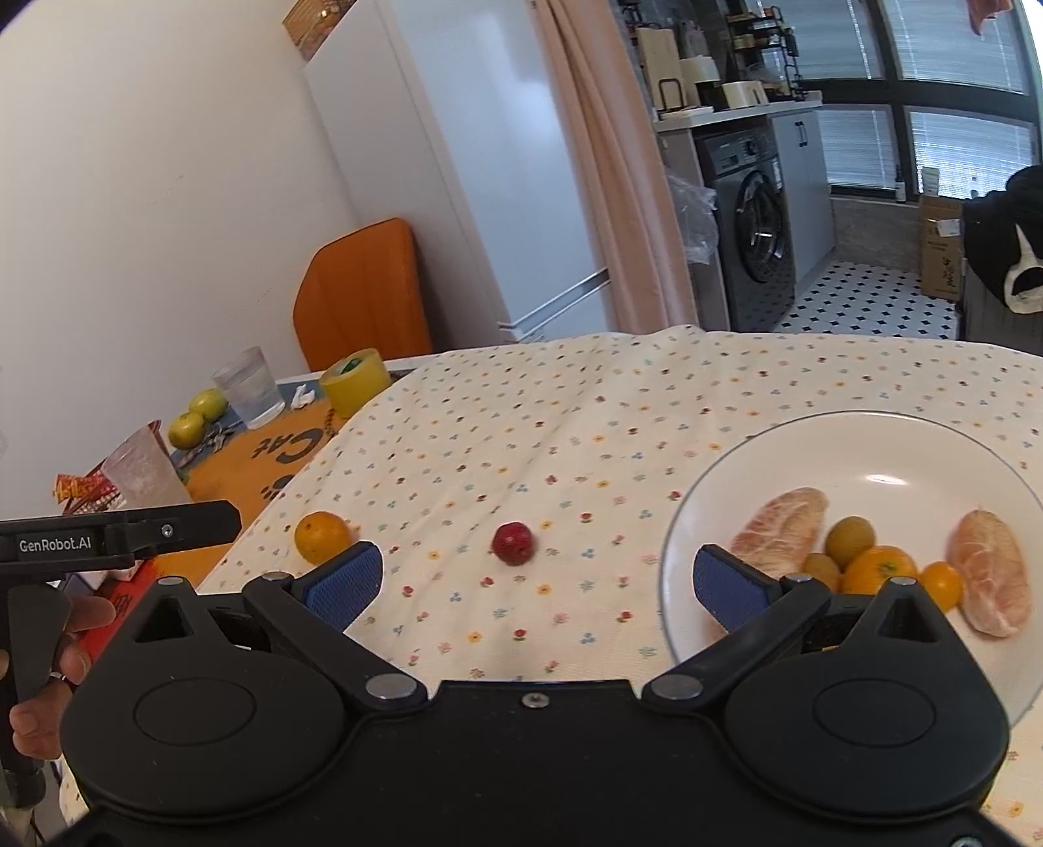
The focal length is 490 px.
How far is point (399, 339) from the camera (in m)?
1.095
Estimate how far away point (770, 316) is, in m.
1.771
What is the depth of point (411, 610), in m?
0.278
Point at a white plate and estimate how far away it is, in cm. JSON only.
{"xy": [910, 474], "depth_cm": 21.2}
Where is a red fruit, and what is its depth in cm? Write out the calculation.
Position in the image: (512, 542)
Endpoints: (491, 544), (534, 544)
Size in pixels = 534 − 491 = 43 px
Real size ≈ 2.5 cm
Depth = focal length × real size / size in pixels = 490 × 2.5 / 43 = 28.5 cm
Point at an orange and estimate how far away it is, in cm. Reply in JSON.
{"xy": [871, 569], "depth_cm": 16.6}
